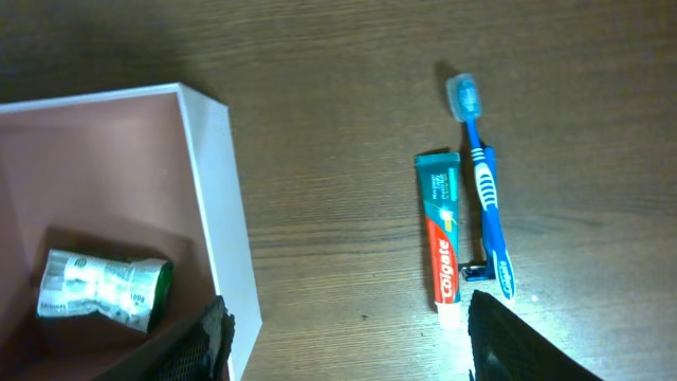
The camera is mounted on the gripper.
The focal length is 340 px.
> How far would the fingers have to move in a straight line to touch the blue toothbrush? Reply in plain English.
The fingertips are 22.7 cm from the blue toothbrush.
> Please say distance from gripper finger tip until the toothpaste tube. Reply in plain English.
The toothpaste tube is 21.4 cm away.
